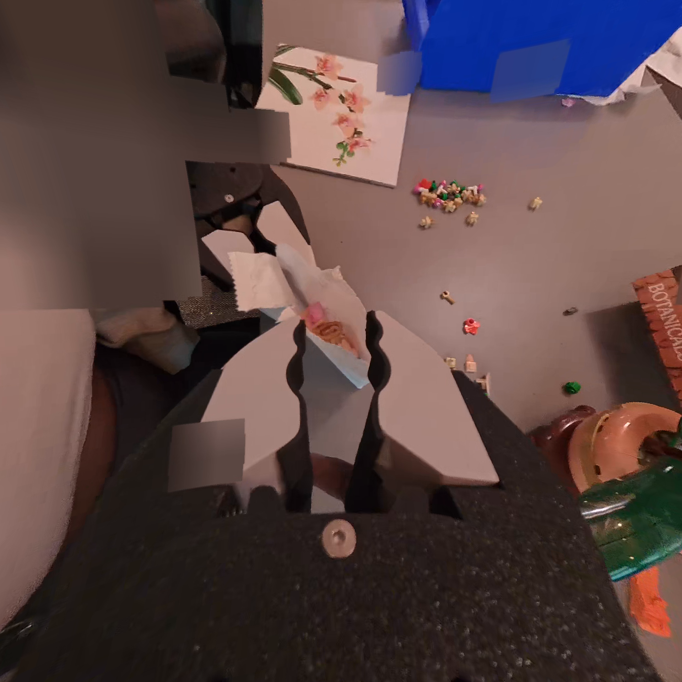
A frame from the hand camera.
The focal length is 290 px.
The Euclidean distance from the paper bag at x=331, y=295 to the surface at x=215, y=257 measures 9.0 cm.
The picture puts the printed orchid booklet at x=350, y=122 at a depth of 33.9 cm.
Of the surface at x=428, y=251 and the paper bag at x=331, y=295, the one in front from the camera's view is the paper bag at x=331, y=295.
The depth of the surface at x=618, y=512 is 12.3 cm.
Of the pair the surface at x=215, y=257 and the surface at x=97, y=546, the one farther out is the surface at x=215, y=257.
